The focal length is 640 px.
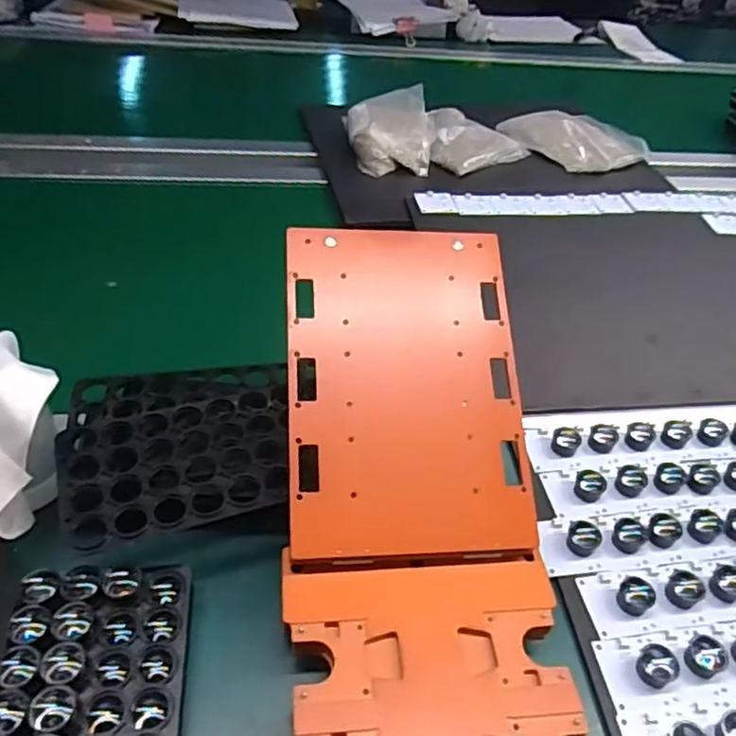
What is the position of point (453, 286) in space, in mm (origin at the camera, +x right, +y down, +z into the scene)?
(63, -60, 469)

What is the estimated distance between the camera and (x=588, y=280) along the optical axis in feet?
2.366

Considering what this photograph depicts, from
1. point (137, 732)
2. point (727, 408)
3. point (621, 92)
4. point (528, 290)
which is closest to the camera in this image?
point (137, 732)

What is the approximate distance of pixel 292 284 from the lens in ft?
1.481

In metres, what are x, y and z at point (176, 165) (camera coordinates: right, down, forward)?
(-0.261, -0.276, 0.869)

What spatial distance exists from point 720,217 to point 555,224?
23.7cm

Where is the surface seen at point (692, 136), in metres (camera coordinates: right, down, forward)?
(0.705, -0.502, 1.385)

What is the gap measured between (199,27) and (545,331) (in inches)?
38.15

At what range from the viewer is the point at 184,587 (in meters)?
0.402

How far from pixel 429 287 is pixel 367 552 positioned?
0.632 ft

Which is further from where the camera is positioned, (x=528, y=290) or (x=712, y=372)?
(x=528, y=290)

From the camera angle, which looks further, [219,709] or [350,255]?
[350,255]

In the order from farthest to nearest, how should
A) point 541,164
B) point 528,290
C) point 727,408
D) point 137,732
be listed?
point 541,164 > point 528,290 > point 727,408 > point 137,732

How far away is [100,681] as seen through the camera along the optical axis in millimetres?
357

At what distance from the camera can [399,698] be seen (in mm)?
352

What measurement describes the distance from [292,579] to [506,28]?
129.9cm

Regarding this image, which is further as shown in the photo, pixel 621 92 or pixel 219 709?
pixel 621 92

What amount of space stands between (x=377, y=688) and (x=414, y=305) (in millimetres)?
248

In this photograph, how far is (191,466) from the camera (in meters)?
0.424

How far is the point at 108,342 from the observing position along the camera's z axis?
1024 mm

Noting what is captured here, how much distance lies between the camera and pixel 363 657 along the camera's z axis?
1.205ft

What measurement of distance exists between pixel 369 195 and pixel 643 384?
407mm

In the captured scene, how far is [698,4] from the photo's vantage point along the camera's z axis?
2373 mm
